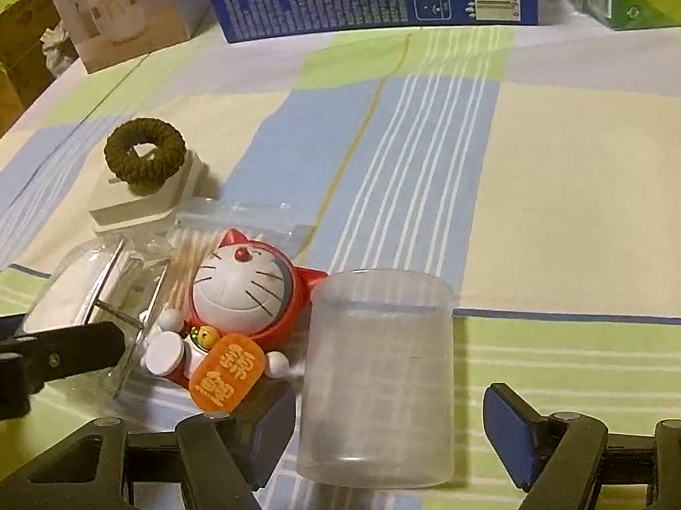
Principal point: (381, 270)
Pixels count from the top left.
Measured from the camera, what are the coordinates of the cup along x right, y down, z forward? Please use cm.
[-0.4, 4.2, 16.9]
